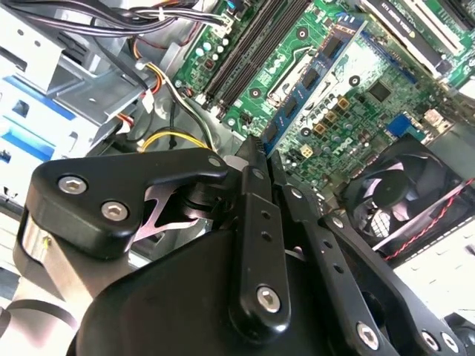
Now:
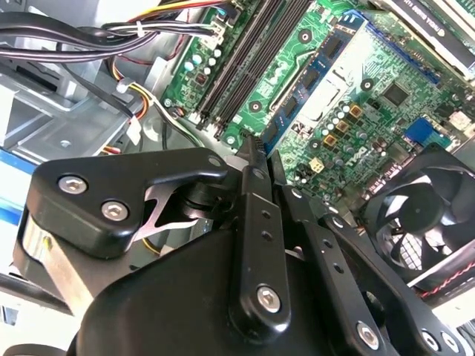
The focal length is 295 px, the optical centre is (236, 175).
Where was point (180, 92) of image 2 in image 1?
[190, 75]
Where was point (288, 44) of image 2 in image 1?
[287, 39]
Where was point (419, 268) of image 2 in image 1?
[385, 237]
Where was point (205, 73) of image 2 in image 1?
[213, 59]
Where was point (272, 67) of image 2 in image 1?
[272, 58]
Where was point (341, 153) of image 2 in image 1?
[329, 142]
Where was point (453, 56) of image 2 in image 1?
[421, 55]
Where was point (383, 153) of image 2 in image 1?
[366, 144]
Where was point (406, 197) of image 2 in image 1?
[380, 179]
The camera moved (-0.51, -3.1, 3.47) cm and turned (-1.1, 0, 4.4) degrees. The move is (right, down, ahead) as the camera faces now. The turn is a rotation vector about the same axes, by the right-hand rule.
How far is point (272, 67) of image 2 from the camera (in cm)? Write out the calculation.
Match in image 1: (272, 58)
Lens distortion: small
Corrected for the turn = (272, 58) rotated by (1.1, 0, -4.4) degrees = (263, 49)
Shift in y = 49 − 67 = -18 px
Pixels from centre = 49 − 175 = -126 px
Depth = (focal length × move down − pixels from centre × move ahead) / shift = (295 × (-3.1) − (-126) × 3.47) / (-18) = (-914.5 − (-437.22)) / (-18) = -477.28 / (-18) = 26.5 cm
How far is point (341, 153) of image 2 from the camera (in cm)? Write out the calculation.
Match in image 1: (329, 142)
Lens distortion: small
Corrected for the turn = (329, 142) rotated by (1.1, 0, -4.4) degrees = (326, 129)
Shift in y = 129 − 153 = -24 px
Pixels from centre = 129 − 175 = -46 px
Depth = (focal length × move down − pixels from centre × move ahead) / shift = (295 × (-3.1) − (-46) × 3.47) / (-24) = (-914.5 − (-159.62)) / (-24) = -754.88 / (-24) = 31.5 cm
